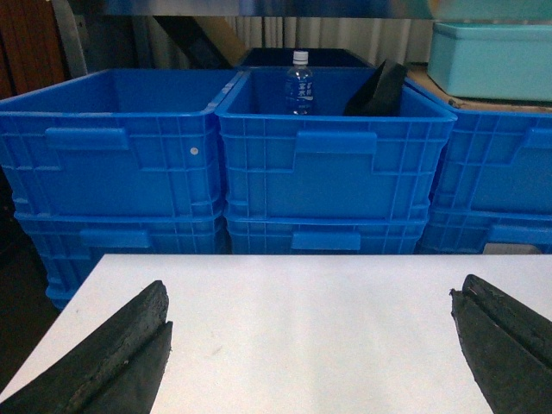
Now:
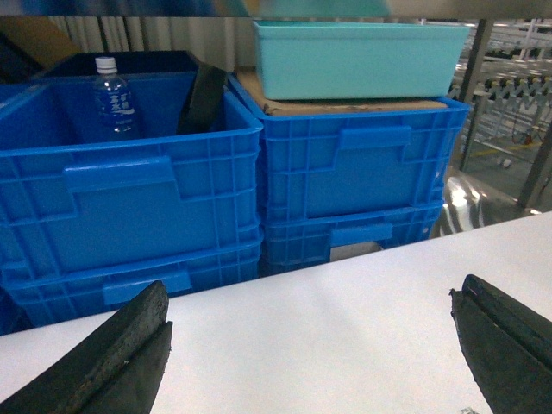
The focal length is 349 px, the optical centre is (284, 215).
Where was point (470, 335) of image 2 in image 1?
on the gripper
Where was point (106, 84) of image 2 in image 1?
[297, 73]
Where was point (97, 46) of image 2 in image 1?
[258, 43]
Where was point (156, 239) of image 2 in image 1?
[343, 202]
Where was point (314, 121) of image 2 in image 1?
[502, 117]
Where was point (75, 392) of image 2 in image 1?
on the gripper
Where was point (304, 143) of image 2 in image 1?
[486, 137]
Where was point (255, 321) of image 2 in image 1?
[418, 287]
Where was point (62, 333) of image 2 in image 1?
[261, 262]
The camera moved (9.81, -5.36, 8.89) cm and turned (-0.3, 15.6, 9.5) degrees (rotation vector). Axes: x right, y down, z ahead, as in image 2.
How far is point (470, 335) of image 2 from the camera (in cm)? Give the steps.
In image 1: it moves with the camera, so can't triangulate
Estimated depth ≈ 9.6 cm
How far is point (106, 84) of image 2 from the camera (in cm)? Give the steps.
In image 1: (297, 73)
Lens distortion: small
Corrected for the turn = (297, 73) rotated by (0.3, -15.6, -9.5) degrees = (176, 73)
Disparity in x = 176 - 106 = 70 px
Pixels from centre = 176 - 284 = -108 px
Depth = (focal length × move right - pixels from centre × move ahead) / disparity = (349 × 9.81 - (-108) × 8.89) / 70 = (3423.69 - (-960.12)) / 70 = 4383.81 / 70 = 62.6 cm
